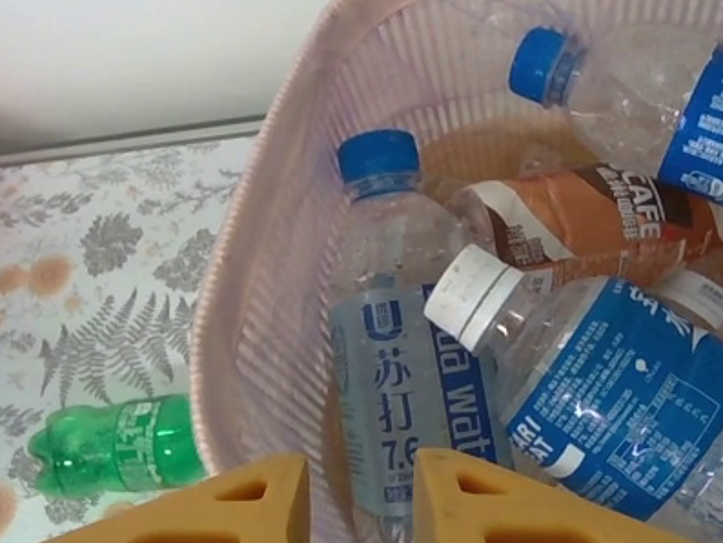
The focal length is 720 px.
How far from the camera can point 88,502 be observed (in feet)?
1.707

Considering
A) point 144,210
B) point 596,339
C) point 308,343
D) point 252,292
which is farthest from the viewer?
point 144,210

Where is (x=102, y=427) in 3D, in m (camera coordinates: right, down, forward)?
(-0.172, 0.103, 0.483)

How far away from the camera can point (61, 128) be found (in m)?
0.728

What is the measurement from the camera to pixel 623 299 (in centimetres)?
21.2

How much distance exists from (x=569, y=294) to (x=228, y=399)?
10.8 cm

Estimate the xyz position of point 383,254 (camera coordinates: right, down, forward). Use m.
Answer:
(0.008, -0.007, 0.262)

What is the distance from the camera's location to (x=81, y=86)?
26.39 inches

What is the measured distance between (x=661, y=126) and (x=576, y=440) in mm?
128

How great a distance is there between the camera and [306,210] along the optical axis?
0.879ft

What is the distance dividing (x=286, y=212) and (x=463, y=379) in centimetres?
8.5

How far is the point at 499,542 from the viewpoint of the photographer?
0.073m

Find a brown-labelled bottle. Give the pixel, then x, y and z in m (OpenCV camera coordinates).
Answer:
(592, 219), at (0.088, -0.020, 0.274)

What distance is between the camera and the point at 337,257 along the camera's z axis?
273 mm

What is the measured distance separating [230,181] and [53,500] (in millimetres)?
287

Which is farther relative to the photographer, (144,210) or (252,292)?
(144,210)

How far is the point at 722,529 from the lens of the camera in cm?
19.8

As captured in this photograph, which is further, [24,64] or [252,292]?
[24,64]
